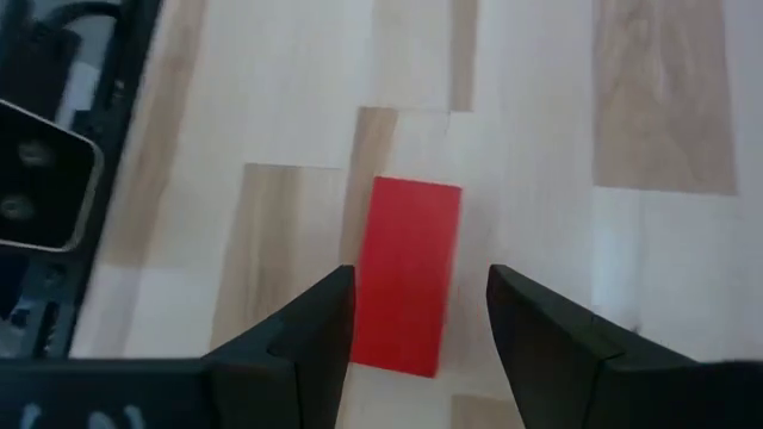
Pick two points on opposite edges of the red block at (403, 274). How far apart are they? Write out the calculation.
Actual size ≈ 5.8 cm
Opposite edges: (389, 368), (417, 182)
Size in the image = √((417 - 389)² + (368 - 182)²) = 188 px
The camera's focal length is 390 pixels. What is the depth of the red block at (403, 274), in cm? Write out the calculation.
Distance from the camera = focal length · actual size / size in the image = 390 · 5.8 / 188 = 12.0 cm
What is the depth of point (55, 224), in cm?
13.2
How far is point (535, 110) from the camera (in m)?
0.135
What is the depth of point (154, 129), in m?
0.154
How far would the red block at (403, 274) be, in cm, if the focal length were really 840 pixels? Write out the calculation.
Distance from the camera = focal length · actual size / size in the image = 840 · 5.8 / 188 = 25.9 cm
